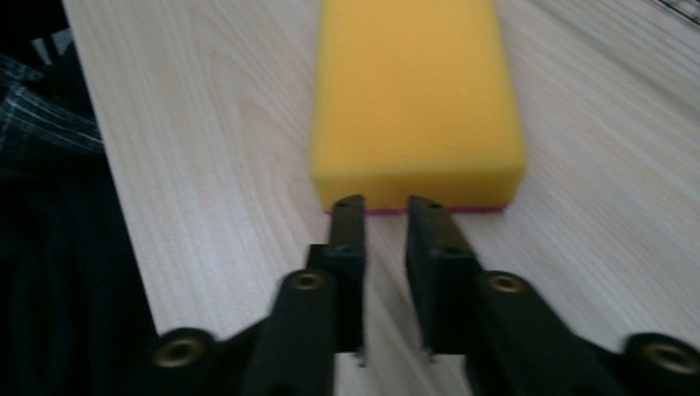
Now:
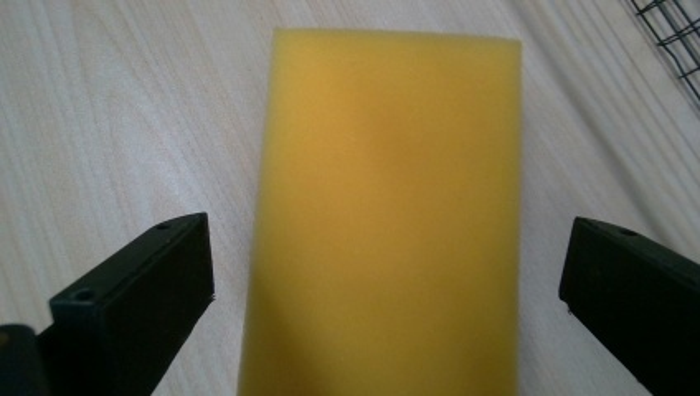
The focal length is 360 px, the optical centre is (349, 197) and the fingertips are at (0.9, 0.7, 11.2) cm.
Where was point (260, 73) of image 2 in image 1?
[311, 26]
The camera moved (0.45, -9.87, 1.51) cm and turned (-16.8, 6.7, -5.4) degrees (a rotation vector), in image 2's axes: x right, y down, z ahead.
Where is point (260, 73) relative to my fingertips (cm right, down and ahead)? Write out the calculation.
Same point in image 1: (311, 26)
Lens distortion: small
Without the rotation = (311, 26) rotated by (16.8, -6.7, 5.4) degrees = (280, -141)
Shift in y = -141 - 73 = -214 px
Pixels from centre = -141 - 197 = -338 px
Depth = (focal length * move down - pixels from centre * move ahead) / shift = (360 * (-9.87) - (-338) * 1.51) / (-214) = (-3553.2 - (-510.38)) / (-214) = -3042.82 / (-214) = 14.2 cm
Right of the camera = (x - centre x) * depth / focal length = (260 - 349) * 14.2 / 360 = -3.5 cm
Down from the camera = (y - centre y) * depth / focal length = (73 - 197) * 14.2 / 360 = -4.9 cm
Offset = (right, down, depth) - fingertips = (-3.5, -4.9, 14.2) - (0.9, 0.7, 11.2) = (-4.4, -5.6, 3.0) cm
Between the fingers? no
